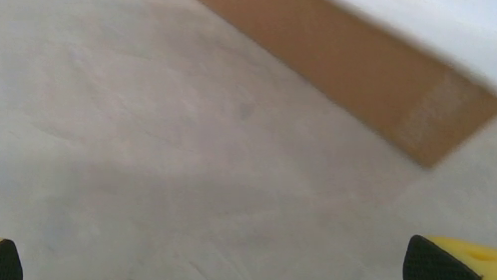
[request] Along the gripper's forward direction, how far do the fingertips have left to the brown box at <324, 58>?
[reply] I'd say 9.7 centimetres.
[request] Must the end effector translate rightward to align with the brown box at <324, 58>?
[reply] Yes
